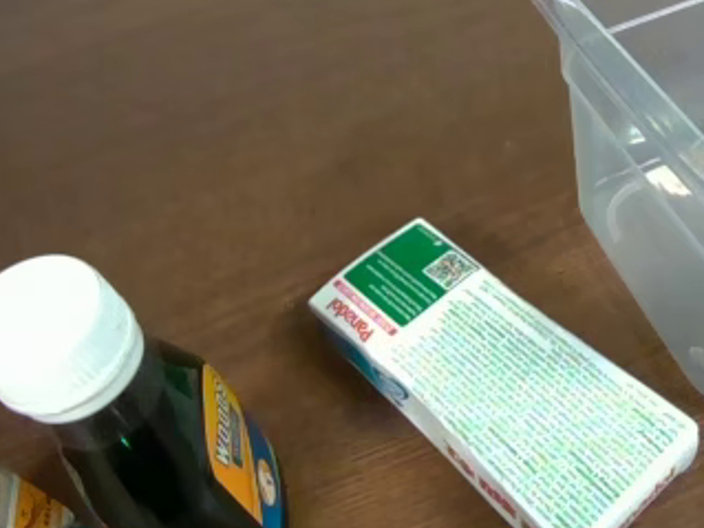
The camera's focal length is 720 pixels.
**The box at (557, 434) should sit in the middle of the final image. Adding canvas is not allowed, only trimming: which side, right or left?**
Left.

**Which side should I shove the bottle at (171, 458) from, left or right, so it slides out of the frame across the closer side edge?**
Right.

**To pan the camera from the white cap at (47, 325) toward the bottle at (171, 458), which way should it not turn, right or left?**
Left.

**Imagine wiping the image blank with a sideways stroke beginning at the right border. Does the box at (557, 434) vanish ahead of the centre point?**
Yes.

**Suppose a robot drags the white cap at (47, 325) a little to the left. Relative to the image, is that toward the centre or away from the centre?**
Away from the centre.

